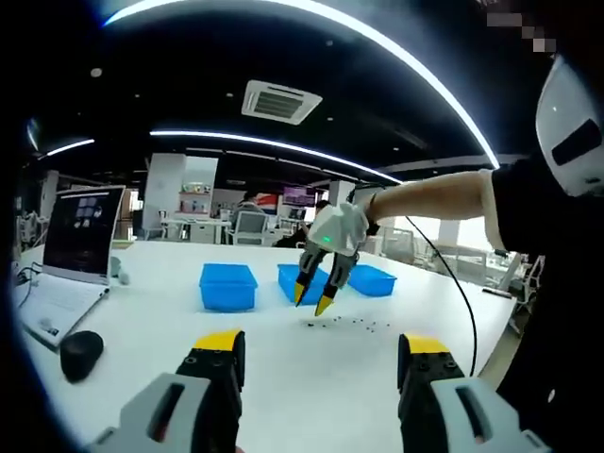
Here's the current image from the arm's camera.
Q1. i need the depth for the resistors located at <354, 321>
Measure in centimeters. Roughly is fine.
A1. 38 cm

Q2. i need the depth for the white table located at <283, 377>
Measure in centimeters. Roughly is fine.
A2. 20 cm

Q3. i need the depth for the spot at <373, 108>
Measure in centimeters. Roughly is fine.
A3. 214 cm

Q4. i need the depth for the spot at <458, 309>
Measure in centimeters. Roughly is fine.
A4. 45 cm

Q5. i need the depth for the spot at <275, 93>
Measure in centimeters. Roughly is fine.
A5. 185 cm

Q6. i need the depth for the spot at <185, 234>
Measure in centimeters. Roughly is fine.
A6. 300 cm

